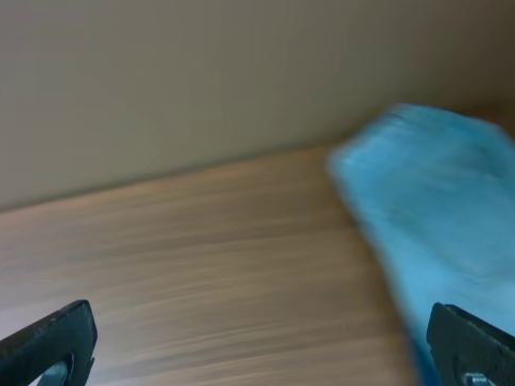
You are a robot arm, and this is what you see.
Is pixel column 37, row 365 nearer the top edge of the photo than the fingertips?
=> no
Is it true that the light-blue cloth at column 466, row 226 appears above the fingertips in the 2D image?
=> yes
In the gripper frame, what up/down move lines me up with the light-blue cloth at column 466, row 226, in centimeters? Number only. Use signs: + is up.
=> -10.6
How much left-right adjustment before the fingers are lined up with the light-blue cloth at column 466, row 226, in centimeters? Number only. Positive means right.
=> 19.7
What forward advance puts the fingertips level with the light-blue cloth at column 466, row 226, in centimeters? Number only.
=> 23.2
